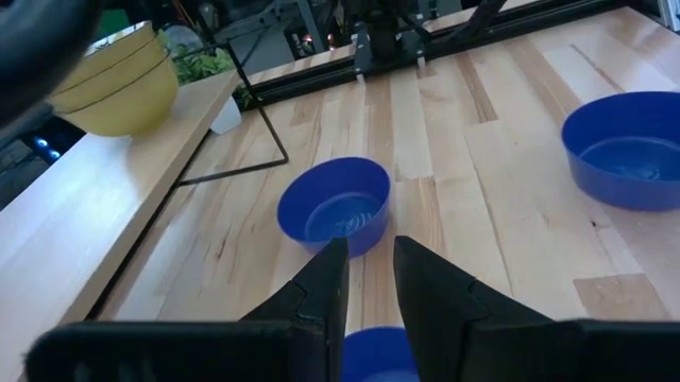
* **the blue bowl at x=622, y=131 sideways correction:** Right 25.4 centimetres
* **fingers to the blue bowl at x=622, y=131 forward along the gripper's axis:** 22.8 centimetres
